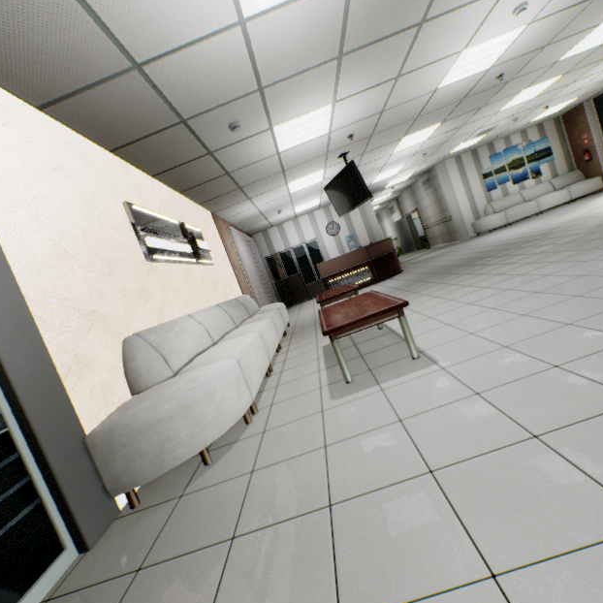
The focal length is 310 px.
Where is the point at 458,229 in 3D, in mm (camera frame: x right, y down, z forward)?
(6351, -2932, 12488)

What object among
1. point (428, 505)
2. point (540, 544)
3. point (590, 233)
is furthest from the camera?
point (590, 233)

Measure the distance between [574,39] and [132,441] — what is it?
29.3 feet

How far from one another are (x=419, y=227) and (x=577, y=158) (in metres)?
8.63

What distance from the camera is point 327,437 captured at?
2.07m

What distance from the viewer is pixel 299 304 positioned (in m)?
12.2

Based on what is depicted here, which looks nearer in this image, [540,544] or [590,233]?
[540,544]

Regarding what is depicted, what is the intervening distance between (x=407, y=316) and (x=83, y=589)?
3.98 meters

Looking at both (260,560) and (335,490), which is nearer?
(260,560)

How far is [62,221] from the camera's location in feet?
8.60

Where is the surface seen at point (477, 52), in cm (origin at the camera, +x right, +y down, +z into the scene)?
(270, -381, 470)

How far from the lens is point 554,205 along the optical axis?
1143 centimetres

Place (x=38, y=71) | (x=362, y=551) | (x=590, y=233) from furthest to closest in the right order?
(x=590, y=233), (x=38, y=71), (x=362, y=551)

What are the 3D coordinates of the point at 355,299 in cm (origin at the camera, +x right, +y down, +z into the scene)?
(69, -3, 399)

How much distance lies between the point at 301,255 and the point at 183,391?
33.8 feet

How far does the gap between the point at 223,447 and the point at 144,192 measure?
3667 millimetres

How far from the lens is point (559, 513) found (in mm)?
1056

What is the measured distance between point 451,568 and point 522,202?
47.6ft

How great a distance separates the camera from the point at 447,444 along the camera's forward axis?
1.58 metres

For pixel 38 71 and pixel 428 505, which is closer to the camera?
pixel 428 505

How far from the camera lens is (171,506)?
1969mm

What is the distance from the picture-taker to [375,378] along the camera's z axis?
8.86 feet

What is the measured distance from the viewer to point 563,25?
15.9 ft
